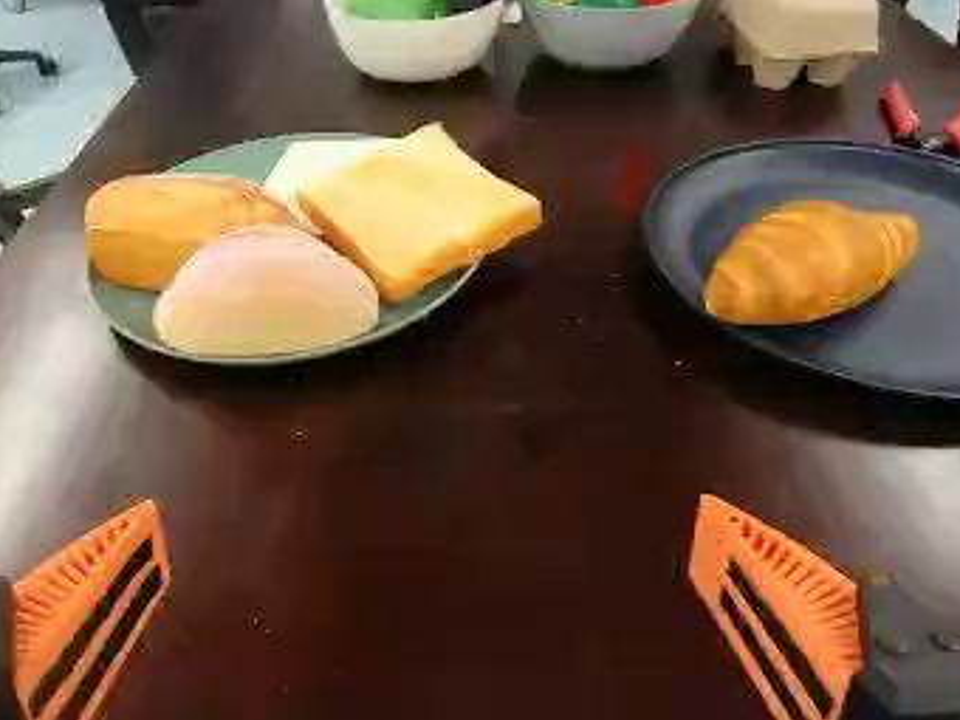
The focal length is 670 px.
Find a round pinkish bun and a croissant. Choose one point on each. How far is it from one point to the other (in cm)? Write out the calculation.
Round pinkish bun: at (266, 295), depth ≈ 33.1 cm
Croissant: at (814, 261), depth ≈ 34.1 cm
Difference in the image plane ≈ 27.7 cm
Depth difference = 34.1 - 33.1 = 1.0 cm
Total distance = sqrt(difference in the image plane^2 + depth difference^2) = sqrt(27.7^2 + 1.0^2) = 27.7 cm
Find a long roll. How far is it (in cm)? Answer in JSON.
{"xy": [179, 230], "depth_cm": 37.6}
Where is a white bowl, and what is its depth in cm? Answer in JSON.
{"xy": [413, 49], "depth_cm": 58.0}
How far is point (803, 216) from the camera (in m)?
0.357
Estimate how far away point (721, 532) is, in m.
0.167
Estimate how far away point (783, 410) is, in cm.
32.5
